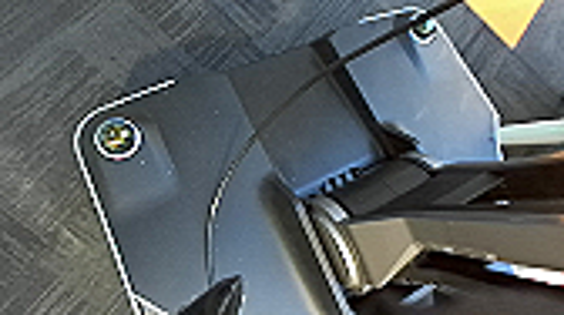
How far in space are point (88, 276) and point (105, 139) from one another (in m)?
0.360

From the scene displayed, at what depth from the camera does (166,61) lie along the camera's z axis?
2.201 ft

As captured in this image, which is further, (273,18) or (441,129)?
(273,18)

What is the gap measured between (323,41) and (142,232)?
39.3 centimetres

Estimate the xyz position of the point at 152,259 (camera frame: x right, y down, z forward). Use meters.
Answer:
(-0.154, 0.116, 0.368)

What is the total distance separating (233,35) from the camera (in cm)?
72.0

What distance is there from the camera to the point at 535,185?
23.8 centimetres

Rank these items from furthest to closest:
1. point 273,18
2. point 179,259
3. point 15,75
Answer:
1. point 273,18
2. point 15,75
3. point 179,259

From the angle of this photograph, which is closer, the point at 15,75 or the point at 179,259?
the point at 179,259

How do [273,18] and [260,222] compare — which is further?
[273,18]

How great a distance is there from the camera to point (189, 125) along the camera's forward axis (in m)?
0.418

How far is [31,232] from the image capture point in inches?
22.38

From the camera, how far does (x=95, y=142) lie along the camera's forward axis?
38.0cm

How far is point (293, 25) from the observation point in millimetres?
765

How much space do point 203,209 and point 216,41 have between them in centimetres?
47.2

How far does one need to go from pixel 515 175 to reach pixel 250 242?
289mm

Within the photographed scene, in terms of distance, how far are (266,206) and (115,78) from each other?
0.470 metres

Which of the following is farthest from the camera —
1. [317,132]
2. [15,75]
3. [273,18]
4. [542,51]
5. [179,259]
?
[542,51]

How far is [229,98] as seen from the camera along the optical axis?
1.442 ft

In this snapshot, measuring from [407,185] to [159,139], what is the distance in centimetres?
32.1

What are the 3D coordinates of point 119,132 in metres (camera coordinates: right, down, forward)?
(-0.205, -0.043, 0.386)

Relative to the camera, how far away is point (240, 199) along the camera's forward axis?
0.403m

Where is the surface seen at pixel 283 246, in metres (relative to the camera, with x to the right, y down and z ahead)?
(0.007, 0.106, 0.395)
